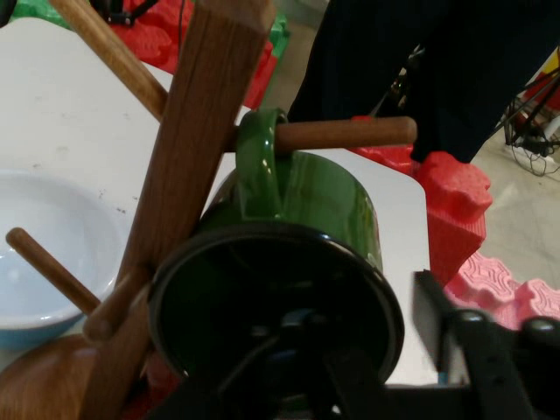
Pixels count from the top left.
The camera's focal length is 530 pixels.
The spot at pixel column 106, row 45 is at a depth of 172 millimetres.
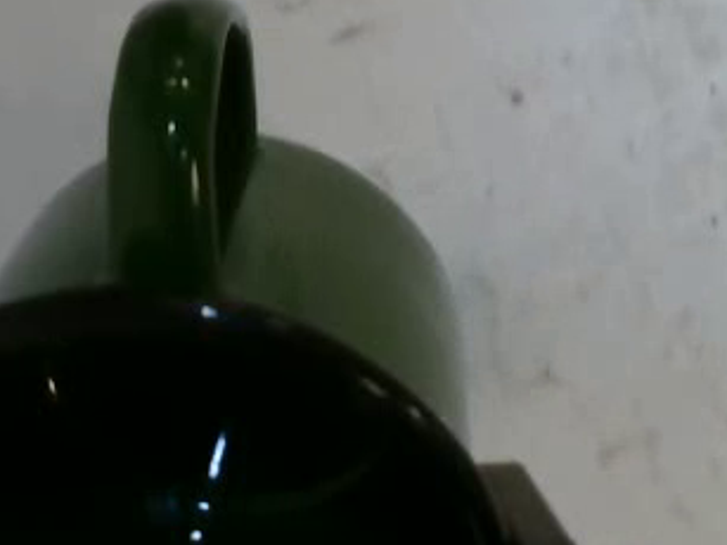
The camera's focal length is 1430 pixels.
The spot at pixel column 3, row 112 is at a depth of 297 millimetres.
